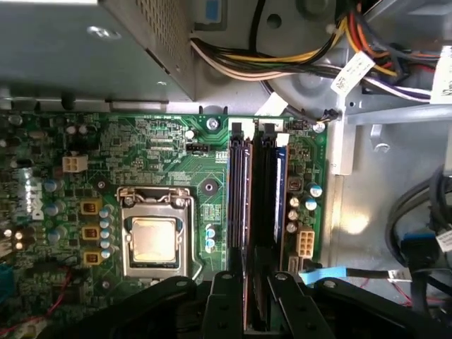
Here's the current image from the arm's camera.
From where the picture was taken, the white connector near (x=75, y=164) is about 18.1 centimetres away.
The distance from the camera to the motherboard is 19.2 centimetres.
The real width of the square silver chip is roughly 3.1 centimetres.
